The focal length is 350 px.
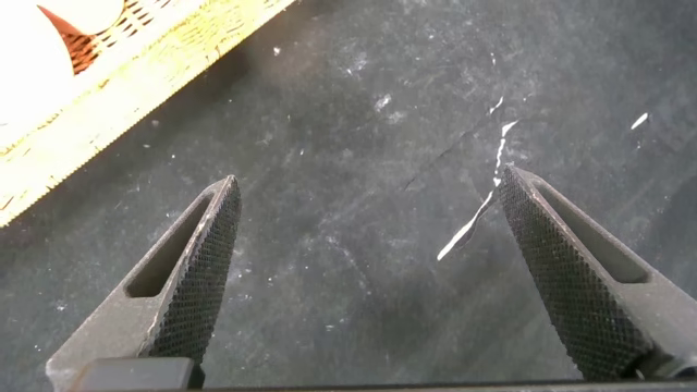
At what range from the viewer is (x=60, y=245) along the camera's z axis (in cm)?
23.0

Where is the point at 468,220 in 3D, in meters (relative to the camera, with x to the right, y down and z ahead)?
(0.098, 0.020, 0.270)

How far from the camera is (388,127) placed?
268 millimetres

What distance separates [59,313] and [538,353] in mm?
339

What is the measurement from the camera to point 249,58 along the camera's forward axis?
0.851 feet

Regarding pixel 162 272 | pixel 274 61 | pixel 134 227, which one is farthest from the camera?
pixel 274 61

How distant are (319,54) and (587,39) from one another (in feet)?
0.77

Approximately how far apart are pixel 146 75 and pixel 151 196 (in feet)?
0.26

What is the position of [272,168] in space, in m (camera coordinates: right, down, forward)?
(-0.049, -0.019, 0.254)

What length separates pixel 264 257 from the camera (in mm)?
246

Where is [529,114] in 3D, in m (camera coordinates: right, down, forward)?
(0.155, -0.066, 0.287)

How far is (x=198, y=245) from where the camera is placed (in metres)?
0.09

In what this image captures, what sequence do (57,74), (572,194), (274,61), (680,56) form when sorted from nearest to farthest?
(57,74), (274,61), (572,194), (680,56)

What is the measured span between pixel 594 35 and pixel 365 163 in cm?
23.8

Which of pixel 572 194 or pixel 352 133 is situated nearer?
pixel 352 133

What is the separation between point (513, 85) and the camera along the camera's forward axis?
288 mm

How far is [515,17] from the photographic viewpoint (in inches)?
11.57

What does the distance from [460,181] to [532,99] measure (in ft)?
0.32

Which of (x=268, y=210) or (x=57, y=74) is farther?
(x=268, y=210)

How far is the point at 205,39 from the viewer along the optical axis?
0.741 feet

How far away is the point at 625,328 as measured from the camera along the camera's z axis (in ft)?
0.22

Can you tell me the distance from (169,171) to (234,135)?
5.1 cm

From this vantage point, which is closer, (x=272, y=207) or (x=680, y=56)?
(x=272, y=207)
